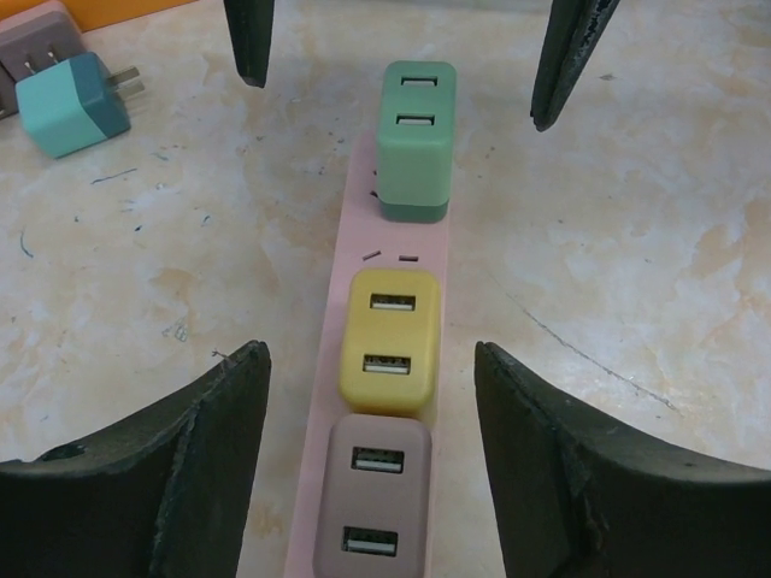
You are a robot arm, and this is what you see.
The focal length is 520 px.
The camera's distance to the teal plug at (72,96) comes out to 26.0 cm.
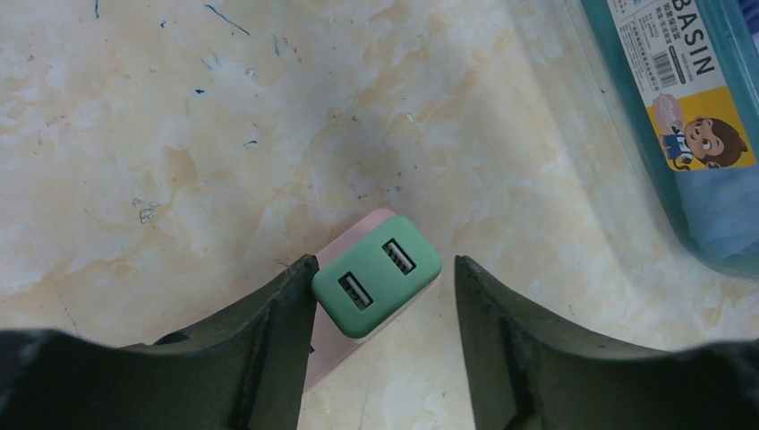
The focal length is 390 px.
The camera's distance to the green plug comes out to 12.8 cm.
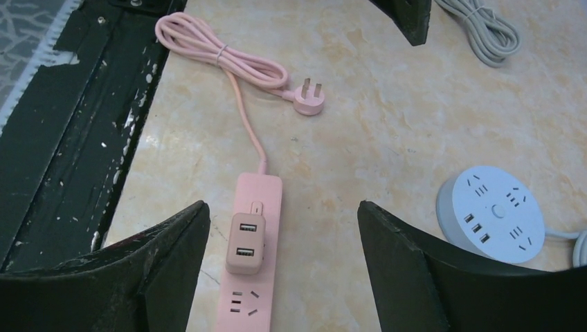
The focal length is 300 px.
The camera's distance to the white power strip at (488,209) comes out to 31.6 cm.
